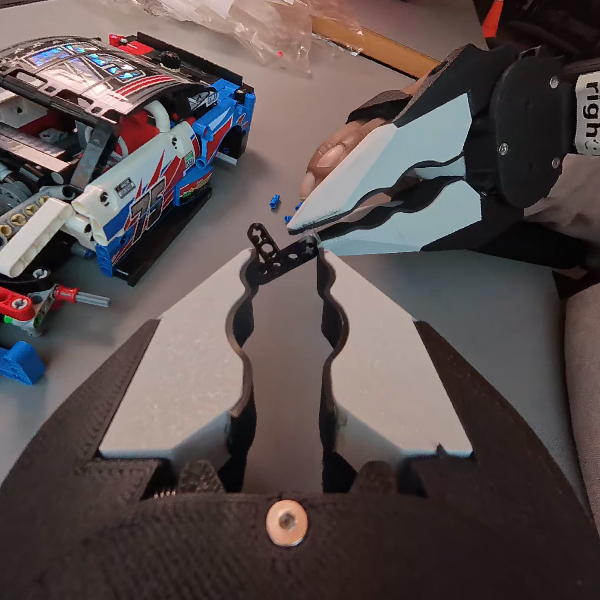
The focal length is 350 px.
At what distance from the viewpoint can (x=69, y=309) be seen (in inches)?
6.66

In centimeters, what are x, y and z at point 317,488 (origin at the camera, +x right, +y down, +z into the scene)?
(0.7, 8.2, 15.6)

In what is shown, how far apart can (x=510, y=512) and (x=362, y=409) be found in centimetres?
2.8

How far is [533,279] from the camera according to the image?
303mm

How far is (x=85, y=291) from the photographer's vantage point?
0.581 feet

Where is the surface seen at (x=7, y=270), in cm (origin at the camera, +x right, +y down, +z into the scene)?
(-11.8, -1.2, 13.6)

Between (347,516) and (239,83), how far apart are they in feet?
0.96

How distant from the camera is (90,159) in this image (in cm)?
15.5

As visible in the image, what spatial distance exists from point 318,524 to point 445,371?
0.05 m

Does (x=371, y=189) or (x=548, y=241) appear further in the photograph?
(x=548, y=241)

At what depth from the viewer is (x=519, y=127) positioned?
0.17m

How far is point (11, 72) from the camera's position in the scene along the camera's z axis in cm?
15.5

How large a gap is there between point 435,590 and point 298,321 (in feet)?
0.53

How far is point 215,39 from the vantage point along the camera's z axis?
1.373 feet

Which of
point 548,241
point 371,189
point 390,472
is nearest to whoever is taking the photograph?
point 390,472

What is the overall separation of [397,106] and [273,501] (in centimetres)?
17.7

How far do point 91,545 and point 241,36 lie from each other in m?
0.50

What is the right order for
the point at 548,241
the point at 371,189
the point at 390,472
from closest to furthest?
the point at 390,472 < the point at 371,189 < the point at 548,241

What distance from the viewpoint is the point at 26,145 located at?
0.504ft

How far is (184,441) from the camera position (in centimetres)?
6.5

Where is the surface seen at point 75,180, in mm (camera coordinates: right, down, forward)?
(-104, -56, 155)
